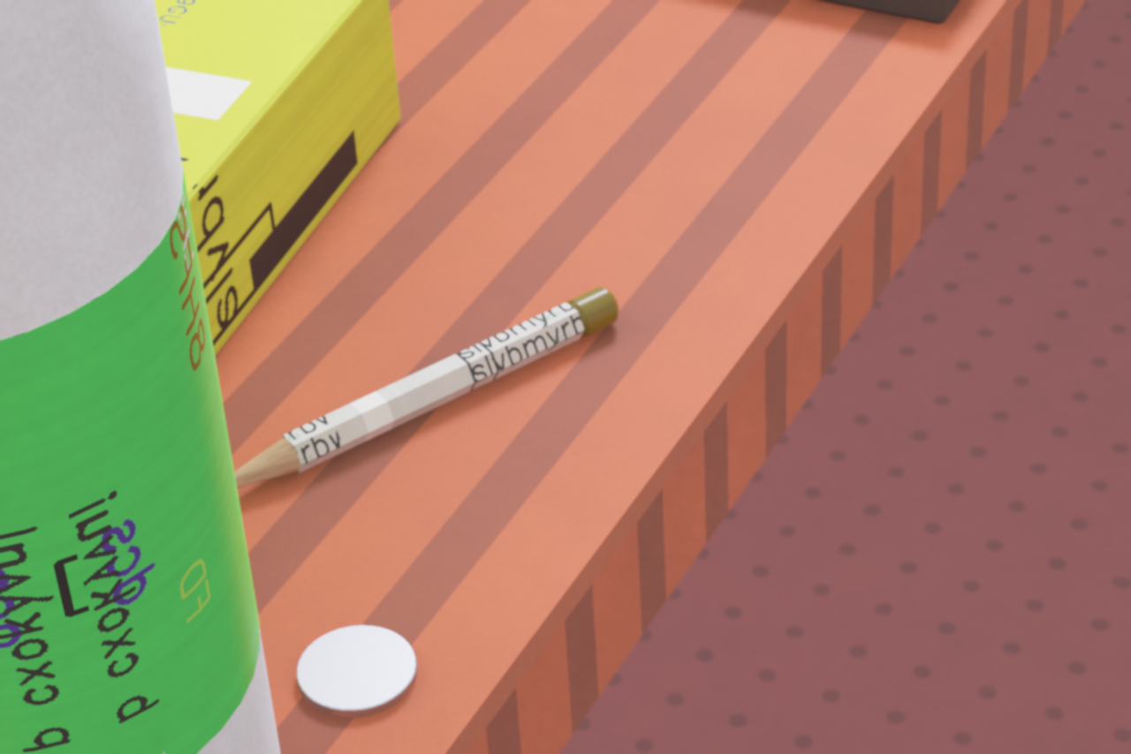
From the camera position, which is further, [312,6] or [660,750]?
[660,750]

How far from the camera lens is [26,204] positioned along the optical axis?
0.280m

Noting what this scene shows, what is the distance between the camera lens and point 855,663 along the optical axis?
1656mm

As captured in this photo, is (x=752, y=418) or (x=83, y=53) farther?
(x=752, y=418)

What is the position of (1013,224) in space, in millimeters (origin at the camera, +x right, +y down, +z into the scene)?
(350, -119, 2029)

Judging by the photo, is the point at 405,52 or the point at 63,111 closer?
the point at 63,111

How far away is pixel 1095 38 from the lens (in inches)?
88.28

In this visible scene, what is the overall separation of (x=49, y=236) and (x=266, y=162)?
0.641 ft

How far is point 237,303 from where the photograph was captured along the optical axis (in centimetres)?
47.8

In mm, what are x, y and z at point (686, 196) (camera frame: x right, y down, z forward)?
(24, -35, 508)

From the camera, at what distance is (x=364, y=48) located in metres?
0.510

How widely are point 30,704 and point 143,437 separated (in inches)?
1.51

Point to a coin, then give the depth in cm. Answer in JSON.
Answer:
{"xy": [356, 671], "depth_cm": 40.5}

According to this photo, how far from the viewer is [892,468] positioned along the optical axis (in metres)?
1.805

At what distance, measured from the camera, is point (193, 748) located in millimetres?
339

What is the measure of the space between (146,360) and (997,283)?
1708mm

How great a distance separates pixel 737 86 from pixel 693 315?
0.080 metres

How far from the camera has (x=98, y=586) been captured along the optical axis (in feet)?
1.030
